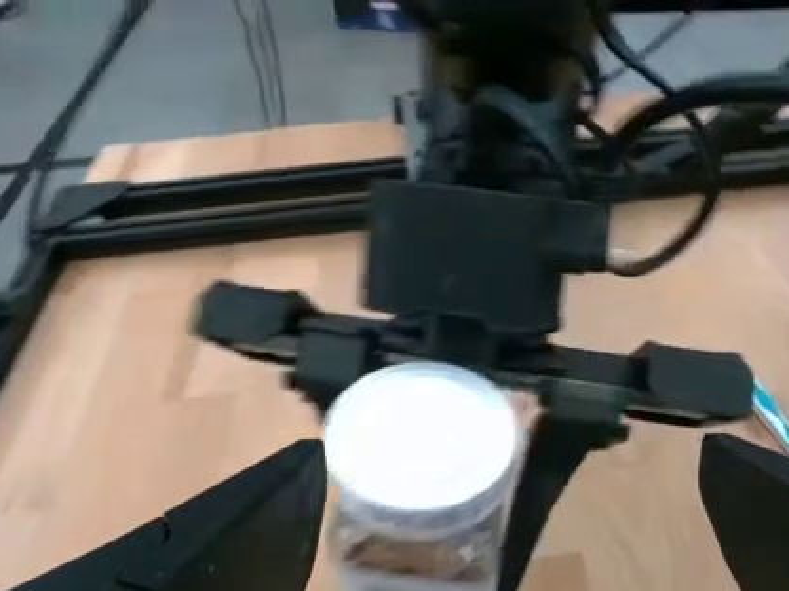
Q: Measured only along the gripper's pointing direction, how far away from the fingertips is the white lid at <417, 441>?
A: Roughly 2.3 centimeters ahead of the tips.
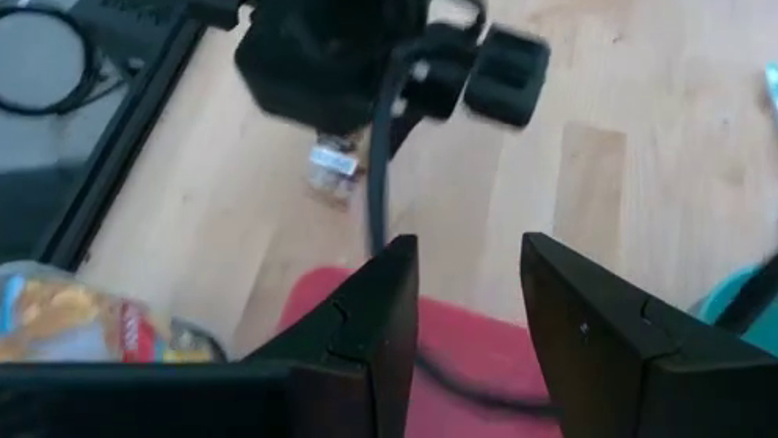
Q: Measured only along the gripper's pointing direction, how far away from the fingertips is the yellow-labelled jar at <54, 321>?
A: Roughly 4.6 centimeters ahead of the tips.
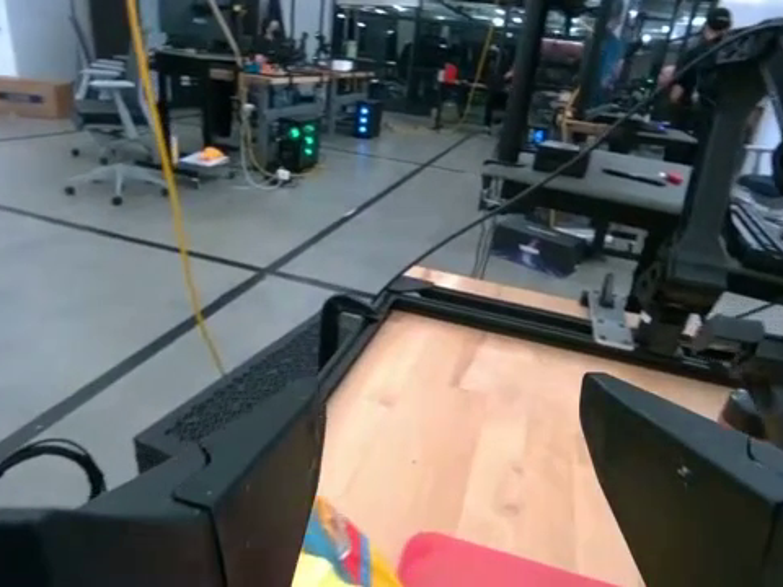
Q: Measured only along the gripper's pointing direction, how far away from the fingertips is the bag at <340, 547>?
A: Roughly 8.2 centimeters ahead of the tips.
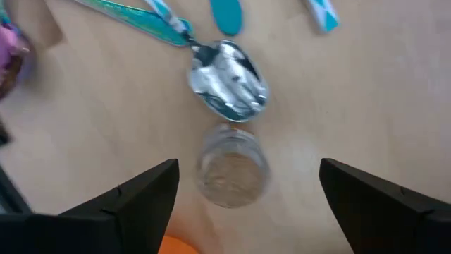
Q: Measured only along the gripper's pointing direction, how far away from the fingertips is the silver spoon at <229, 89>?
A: Roughly 3.9 centimeters ahead of the tips.
